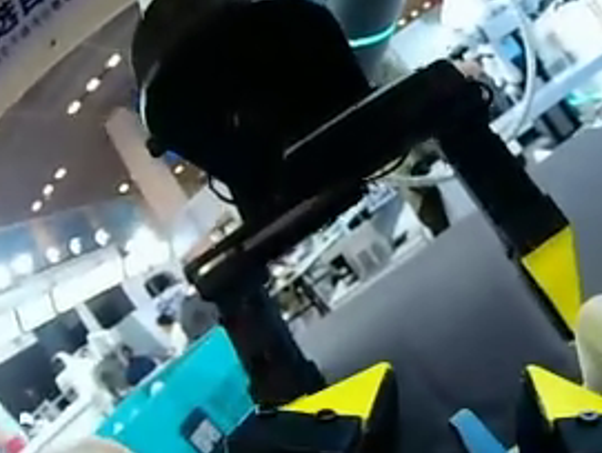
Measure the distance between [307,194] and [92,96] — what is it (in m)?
7.574

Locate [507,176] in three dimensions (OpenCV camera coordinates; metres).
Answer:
(0.069, -0.017, 0.147)

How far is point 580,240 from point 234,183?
0.380 m

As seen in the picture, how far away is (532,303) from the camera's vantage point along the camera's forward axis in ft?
1.248

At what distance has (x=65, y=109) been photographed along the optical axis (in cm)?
662.0

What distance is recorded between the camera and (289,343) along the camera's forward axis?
0.571 feet

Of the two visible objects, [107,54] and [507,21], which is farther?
[107,54]

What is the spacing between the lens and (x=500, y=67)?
2610 millimetres

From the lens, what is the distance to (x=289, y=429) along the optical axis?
0.091 m

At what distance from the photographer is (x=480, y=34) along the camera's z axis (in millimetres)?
2552

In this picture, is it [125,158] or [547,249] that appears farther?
[125,158]

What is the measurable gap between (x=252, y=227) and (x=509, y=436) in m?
0.202

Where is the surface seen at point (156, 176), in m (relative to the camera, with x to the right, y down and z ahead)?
(-2.294, -0.711, 7.091)

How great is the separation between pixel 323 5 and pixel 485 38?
2.877m

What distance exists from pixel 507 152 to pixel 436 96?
32 mm

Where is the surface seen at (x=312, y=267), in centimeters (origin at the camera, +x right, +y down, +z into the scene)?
(6.9, 27.1, 314.3)

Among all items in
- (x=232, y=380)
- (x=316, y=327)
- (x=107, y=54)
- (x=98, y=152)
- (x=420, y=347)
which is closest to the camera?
(x=420, y=347)

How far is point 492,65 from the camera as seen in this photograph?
8.608 ft

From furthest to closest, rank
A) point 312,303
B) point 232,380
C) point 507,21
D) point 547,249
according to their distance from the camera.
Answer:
1. point 312,303
2. point 507,21
3. point 232,380
4. point 547,249

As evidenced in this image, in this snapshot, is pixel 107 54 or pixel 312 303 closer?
pixel 312 303

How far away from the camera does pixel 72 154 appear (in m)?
6.914

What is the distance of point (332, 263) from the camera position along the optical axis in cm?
305.6

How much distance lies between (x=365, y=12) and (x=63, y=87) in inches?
290.76
